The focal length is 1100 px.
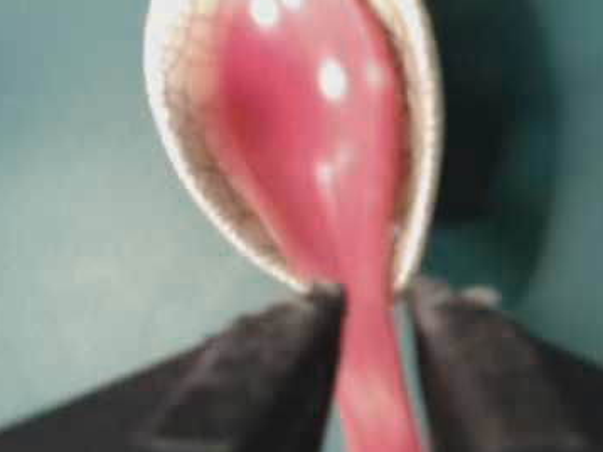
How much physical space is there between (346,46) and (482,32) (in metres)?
0.032

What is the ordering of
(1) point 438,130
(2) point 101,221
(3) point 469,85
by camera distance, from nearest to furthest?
(1) point 438,130
(3) point 469,85
(2) point 101,221

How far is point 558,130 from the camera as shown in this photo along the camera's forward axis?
22.5cm

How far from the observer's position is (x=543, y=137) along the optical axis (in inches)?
8.89

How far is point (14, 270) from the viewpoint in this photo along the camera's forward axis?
0.289m

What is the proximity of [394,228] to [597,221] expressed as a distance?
1.65 inches

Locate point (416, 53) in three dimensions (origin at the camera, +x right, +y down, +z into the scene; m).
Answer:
(0.022, -0.033, 0.213)

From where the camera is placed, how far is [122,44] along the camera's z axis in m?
0.279

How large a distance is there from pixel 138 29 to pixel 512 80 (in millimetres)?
98

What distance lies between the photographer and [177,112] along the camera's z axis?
0.238 m

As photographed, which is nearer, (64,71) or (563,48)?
(563,48)

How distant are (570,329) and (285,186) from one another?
0.066 m

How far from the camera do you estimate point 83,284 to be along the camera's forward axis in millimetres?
278

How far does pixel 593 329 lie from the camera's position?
8.54 inches

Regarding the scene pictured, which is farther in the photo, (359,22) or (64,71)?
(64,71)

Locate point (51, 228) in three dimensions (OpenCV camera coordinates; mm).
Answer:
(-63, 1, 284)

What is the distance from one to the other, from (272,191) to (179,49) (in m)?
0.037

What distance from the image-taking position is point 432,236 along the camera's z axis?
0.773 feet

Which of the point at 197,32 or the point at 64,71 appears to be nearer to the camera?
the point at 197,32

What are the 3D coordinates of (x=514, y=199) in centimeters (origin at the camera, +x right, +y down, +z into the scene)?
(4.5, -0.6, 22.8)

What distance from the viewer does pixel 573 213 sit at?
22.1 cm

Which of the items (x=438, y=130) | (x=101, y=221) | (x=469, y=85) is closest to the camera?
(x=438, y=130)

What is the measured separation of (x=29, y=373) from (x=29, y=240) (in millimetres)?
34
